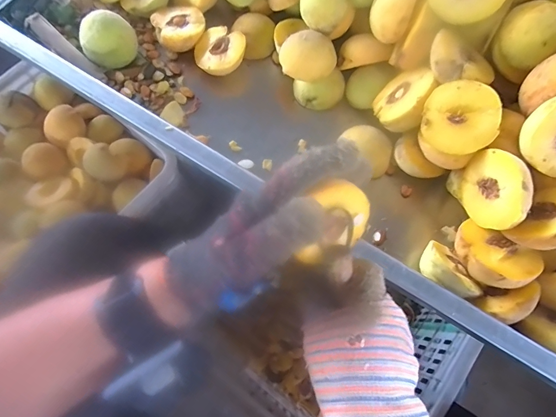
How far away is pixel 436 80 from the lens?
13.64 inches

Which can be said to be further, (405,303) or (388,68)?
(405,303)

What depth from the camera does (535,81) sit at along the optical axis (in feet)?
1.063

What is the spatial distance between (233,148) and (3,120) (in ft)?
1.576

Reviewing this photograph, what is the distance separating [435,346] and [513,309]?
289 mm

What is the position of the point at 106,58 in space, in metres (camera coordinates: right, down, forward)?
(-0.206, -0.180, 0.427)

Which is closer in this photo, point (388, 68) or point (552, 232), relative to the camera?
point (552, 232)

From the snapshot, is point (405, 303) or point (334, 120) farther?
point (405, 303)

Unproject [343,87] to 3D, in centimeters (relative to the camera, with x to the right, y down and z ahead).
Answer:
(8.2, -15.1, 44.2)

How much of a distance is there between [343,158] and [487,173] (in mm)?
180

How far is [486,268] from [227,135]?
307mm

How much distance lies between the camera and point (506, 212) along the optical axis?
1.007 ft

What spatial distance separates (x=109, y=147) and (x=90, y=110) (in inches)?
4.52

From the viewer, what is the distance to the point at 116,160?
589 millimetres

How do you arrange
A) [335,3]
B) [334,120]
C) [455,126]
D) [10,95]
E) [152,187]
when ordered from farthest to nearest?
1. [10,95]
2. [152,187]
3. [334,120]
4. [335,3]
5. [455,126]

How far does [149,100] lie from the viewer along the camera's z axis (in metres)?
0.436

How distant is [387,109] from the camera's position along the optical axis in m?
0.388

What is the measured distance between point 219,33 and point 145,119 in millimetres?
155

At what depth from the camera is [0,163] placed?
60.2cm

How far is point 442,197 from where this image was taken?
16.72 inches

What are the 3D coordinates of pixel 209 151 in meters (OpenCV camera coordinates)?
(-0.071, -0.059, 0.368)

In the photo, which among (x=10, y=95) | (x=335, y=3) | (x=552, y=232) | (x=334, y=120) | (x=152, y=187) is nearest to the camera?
(x=552, y=232)

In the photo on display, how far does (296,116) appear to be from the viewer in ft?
1.473
